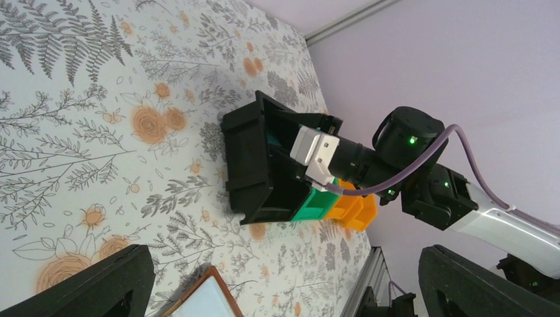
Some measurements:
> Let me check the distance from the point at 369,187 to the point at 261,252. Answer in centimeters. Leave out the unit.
19.9
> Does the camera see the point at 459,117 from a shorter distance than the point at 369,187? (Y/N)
N
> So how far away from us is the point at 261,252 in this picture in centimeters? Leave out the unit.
44.0
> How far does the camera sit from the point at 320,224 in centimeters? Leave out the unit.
63.3
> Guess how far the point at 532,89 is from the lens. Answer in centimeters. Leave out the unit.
70.9
